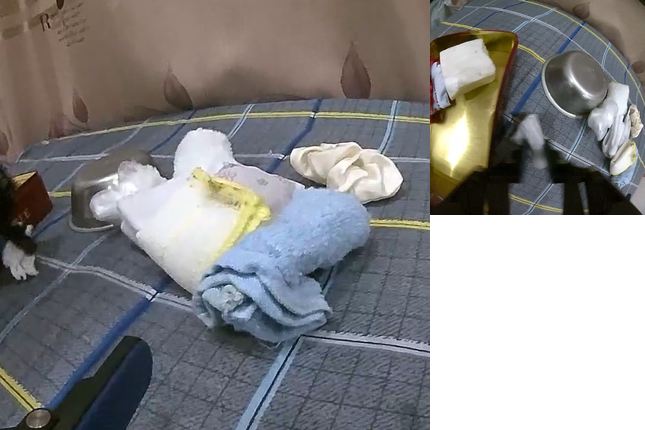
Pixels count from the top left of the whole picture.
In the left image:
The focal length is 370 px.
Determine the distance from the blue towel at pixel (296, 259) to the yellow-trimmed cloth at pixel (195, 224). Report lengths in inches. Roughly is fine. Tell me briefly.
Somewhere around 3 inches.

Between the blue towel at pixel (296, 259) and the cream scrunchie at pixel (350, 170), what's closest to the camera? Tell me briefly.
That's the blue towel.

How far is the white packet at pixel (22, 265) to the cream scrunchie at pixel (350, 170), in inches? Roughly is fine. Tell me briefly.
That's roughly 12 inches.

